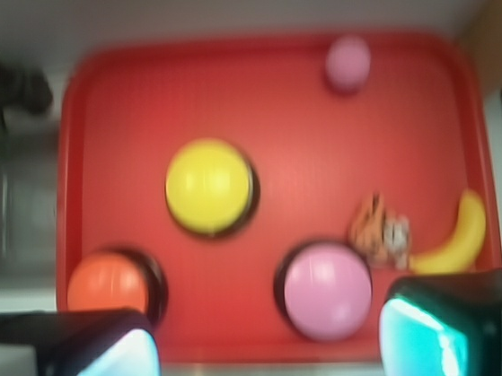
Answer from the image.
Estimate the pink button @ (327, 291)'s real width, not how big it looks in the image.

~7.1 centimeters.

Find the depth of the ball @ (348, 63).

~27.1 centimeters.

